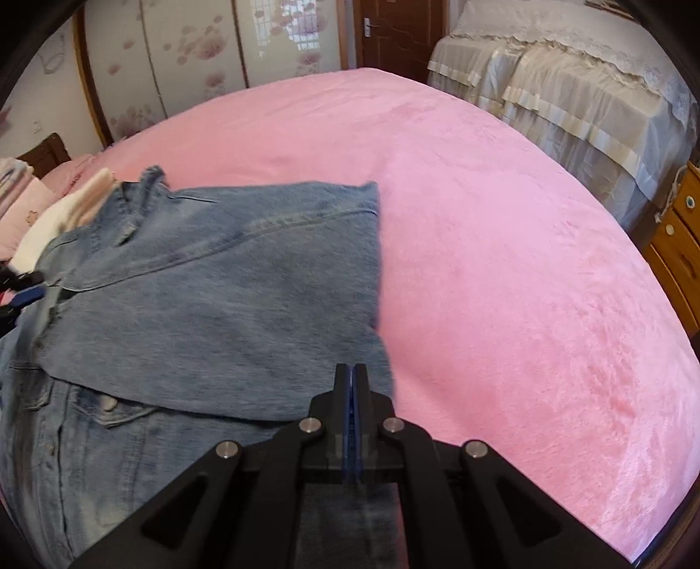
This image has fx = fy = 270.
**What's the range from the camera to point x=174, y=133?**
57.3 centimetres or so.

**Which has the larger distance to the camera, point x=452, y=118 or point x=166, y=370?**
Point x=452, y=118, it's more distant.

**Less than 3 centimetres between the lens and point x=376, y=476?**
nope

